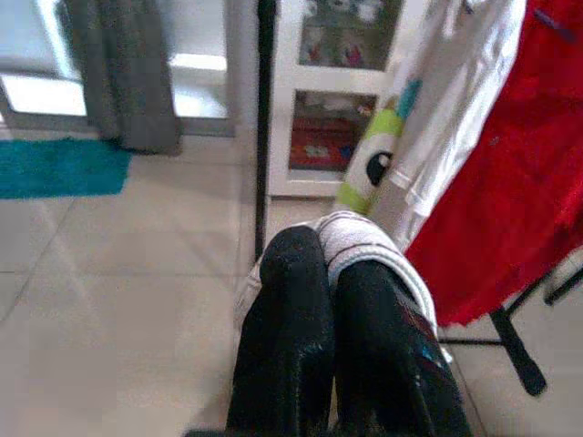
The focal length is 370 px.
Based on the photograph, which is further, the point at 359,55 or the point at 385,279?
the point at 359,55

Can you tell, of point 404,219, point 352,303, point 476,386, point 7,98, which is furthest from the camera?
point 7,98

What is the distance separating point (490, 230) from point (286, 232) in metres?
0.539

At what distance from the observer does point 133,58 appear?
1059mm

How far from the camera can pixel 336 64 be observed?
96.1cm

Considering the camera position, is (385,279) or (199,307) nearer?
(385,279)

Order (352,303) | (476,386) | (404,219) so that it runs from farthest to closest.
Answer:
(476,386) > (404,219) > (352,303)

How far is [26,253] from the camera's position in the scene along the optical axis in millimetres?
958

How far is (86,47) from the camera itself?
3.343ft

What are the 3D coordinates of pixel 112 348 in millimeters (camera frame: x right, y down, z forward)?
(-409, 292, 832)

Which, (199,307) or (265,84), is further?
(199,307)

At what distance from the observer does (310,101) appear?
1027 millimetres

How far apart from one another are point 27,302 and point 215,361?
1.545ft

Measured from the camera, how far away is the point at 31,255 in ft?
3.134

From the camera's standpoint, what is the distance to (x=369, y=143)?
0.561 m

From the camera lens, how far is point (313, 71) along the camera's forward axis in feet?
3.059

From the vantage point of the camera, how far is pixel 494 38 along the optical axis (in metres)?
0.382

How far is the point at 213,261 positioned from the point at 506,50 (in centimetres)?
83.0

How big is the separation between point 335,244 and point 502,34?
0.409 m

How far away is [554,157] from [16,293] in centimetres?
110.6

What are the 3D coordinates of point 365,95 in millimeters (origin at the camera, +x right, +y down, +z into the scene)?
(195, -337, 1008)

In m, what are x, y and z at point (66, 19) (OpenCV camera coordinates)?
(-0.716, -0.627, 1.156)

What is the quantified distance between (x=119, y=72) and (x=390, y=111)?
89.0 centimetres
